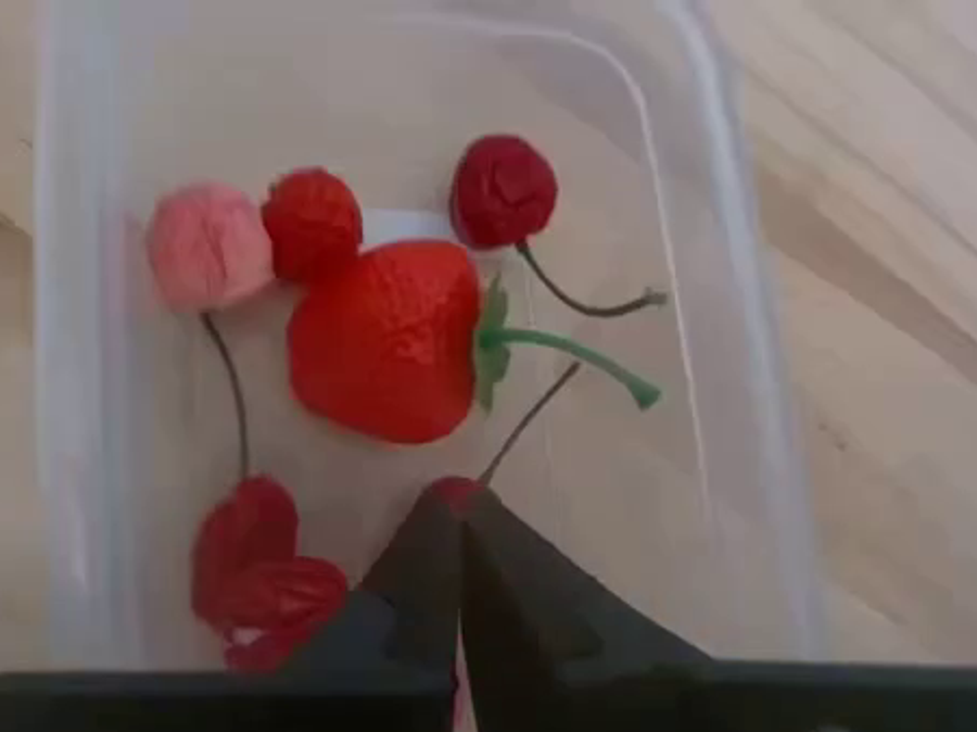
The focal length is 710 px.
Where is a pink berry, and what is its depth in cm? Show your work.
Pixel: (209, 246)
Edge pixels: (198, 182), (219, 309)
Size in the image = sqrt((219 - 198)**2 + (309 - 182)**2) = 129 px
True size ~ 2.6 cm
Distance = focal length * true size / size in the image = 710 * 2.6 / 129 = 14.3 cm
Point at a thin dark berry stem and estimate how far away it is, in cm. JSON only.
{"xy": [522, 426], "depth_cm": 17.4}
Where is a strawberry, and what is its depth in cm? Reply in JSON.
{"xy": [387, 344], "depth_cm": 13.3}
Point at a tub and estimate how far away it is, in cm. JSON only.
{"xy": [85, 326], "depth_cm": 15.2}
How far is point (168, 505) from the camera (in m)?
0.150
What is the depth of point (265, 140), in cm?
16.9
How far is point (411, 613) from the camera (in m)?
0.068
